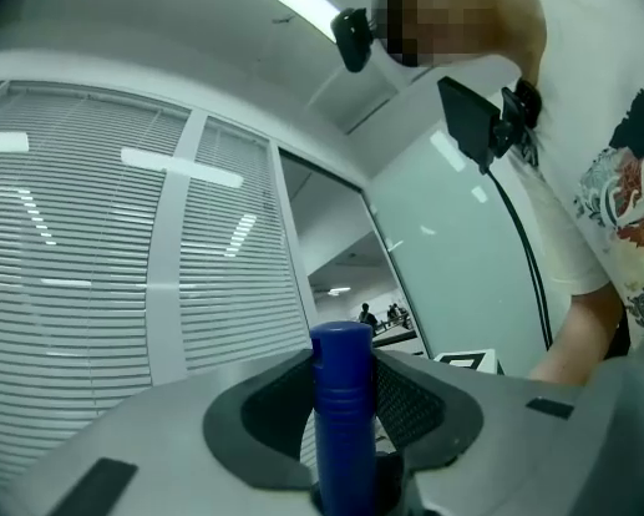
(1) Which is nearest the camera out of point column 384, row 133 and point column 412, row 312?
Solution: point column 412, row 312
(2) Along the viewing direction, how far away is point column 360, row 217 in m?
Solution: 2.14
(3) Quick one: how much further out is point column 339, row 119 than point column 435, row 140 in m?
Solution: 1.12
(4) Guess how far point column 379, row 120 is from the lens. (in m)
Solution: 2.18
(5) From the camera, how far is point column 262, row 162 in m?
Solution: 0.96
